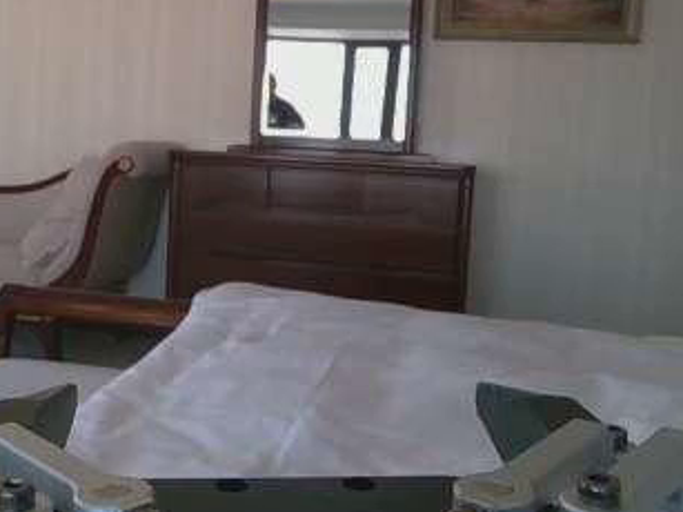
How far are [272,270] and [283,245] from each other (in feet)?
0.340

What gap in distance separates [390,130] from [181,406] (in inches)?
106.23

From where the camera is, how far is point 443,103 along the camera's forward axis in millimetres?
3674

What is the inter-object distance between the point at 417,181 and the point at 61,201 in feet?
4.784

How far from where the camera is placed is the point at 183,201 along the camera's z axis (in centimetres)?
336.2

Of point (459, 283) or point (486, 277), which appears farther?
point (486, 277)

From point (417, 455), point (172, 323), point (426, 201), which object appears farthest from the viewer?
point (426, 201)

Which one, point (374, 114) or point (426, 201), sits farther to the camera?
point (374, 114)

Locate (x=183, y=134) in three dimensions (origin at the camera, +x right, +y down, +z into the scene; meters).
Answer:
(-0.698, -0.536, 3.801)

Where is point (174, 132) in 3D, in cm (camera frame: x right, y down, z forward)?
(-73.8, -54.6, 380.3)

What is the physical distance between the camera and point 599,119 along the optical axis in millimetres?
3617

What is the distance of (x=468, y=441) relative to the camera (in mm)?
1052

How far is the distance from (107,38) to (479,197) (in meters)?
1.757

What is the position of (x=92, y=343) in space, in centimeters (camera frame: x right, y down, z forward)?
(-104.5, 36.9, 360.9)

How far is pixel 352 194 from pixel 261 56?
81.5 cm

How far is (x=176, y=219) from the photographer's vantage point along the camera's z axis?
11.067ft

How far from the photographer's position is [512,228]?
3.709 meters

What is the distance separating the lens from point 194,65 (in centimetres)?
375.6

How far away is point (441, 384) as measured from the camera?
1267mm

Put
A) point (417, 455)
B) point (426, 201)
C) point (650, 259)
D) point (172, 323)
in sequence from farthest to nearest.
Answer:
point (650, 259)
point (426, 201)
point (172, 323)
point (417, 455)

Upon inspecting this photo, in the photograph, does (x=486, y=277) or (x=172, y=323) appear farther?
(x=486, y=277)

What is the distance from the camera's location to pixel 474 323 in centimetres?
166.7

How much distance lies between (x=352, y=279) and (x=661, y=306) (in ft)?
4.199
